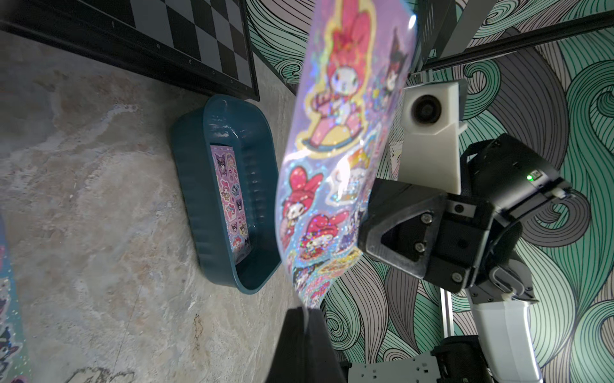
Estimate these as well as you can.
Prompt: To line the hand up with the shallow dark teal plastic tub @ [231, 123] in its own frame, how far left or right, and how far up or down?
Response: 0.118 metres to the left, then 0.027 metres up.

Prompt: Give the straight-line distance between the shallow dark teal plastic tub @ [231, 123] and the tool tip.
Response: 0.329 metres.

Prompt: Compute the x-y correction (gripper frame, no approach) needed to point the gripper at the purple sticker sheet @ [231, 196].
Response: 0.118 metres to the left, then 0.073 metres down.

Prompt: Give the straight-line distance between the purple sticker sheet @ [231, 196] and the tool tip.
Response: 0.289 metres.

